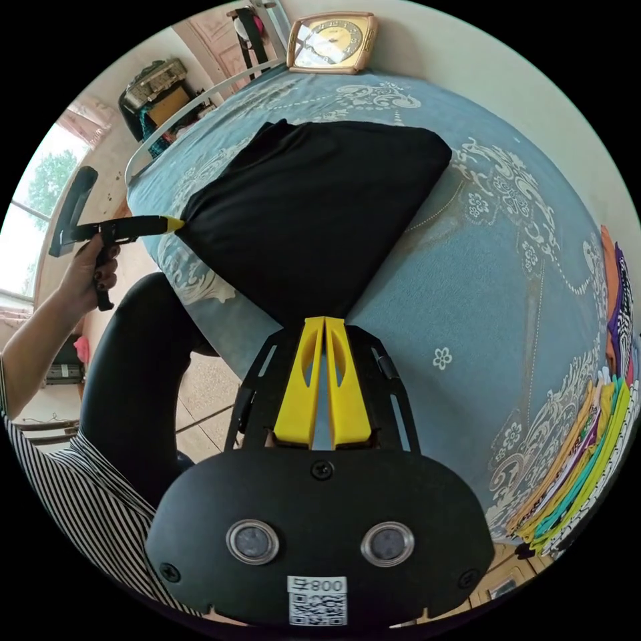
[INFO] the spot at pixel (207, 306) depth from viewpoint: 26 cm
[INFO] the spot at pixel (220, 324) distance from viewpoint: 25 cm
[INFO] measured depth of the spot at pixel (211, 447): 93 cm
[INFO] spatial distance the spot at pixel (191, 447) to the spot at pixel (207, 306): 136 cm
[INFO] 3D dist the spot at pixel (211, 447) to the spot at pixel (225, 173): 136 cm
[INFO] the spot at pixel (202, 406) behind the spot at pixel (225, 173) (depth): 70 cm
[INFO] distant one of the spot at pixel (264, 207), the spot at pixel (191, 447): The spot at pixel (191, 447)
[INFO] distance between the spot at pixel (202, 406) and the spot at pixel (264, 207): 117 cm
